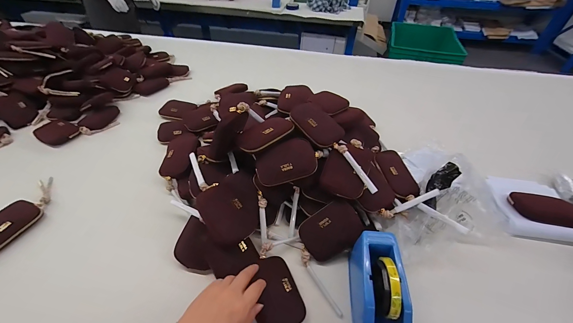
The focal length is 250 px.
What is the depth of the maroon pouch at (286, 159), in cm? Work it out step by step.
Edges: (256, 172), (315, 153)
Real size ≈ 12.2 cm
Apparent size = √((315 - 256)² + (172 - 153)²) = 62 px
Depth = focal length × real size / apparent size = 250 × 12.2 / 62 = 49.2 cm
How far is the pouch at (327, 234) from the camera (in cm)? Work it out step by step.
Edges: (306, 249), (357, 213)
Real size ≈ 12.1 cm
Apparent size = √((357 - 306)² + (249 - 213)²) = 62 px
Depth = focal length × real size / apparent size = 250 × 12.1 / 62 = 48.8 cm
